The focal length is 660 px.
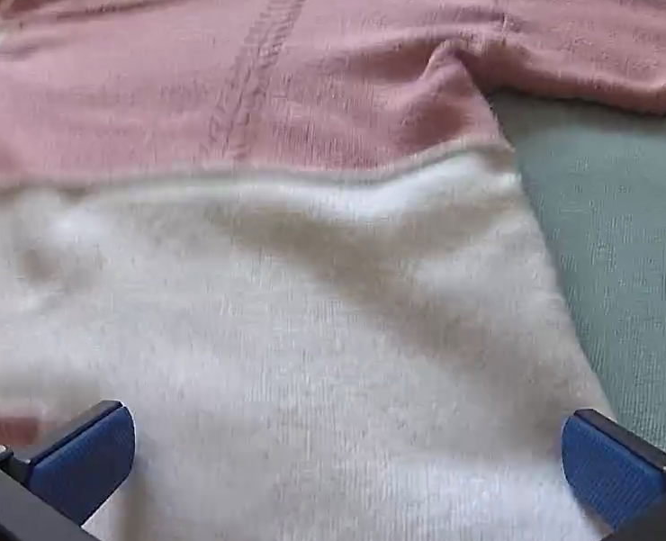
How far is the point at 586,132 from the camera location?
24.4 cm

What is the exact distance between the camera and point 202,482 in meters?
0.148

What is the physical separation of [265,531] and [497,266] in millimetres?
97

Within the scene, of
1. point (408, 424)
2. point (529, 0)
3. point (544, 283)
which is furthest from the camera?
point (529, 0)

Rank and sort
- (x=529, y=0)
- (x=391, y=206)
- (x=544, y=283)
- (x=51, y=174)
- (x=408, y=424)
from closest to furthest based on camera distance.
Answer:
(x=408, y=424) < (x=544, y=283) < (x=391, y=206) < (x=51, y=174) < (x=529, y=0)

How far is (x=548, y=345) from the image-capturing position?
16.5 cm

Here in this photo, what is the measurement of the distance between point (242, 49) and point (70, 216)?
13.2 centimetres

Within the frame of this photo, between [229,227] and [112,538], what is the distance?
0.349 feet

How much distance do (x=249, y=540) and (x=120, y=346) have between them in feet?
0.229

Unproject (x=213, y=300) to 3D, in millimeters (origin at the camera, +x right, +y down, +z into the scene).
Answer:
(-34, 9, 191)

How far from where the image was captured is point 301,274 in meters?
0.197

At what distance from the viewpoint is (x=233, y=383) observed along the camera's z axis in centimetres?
16.8

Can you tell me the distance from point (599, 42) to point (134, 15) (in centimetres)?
26.0

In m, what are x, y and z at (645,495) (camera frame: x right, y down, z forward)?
(0.048, 0.035, 0.092)

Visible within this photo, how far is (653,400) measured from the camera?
0.515 feet

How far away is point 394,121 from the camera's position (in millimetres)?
250

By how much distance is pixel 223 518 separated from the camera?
0.141 m

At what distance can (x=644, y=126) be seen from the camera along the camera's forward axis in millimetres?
245

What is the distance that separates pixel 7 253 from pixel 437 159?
15.1 cm

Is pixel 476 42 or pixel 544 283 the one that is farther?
pixel 476 42

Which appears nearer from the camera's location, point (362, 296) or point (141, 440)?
point (141, 440)

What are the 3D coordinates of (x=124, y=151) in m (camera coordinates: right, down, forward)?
(-0.082, -0.046, 0.252)

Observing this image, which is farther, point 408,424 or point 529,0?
point 529,0
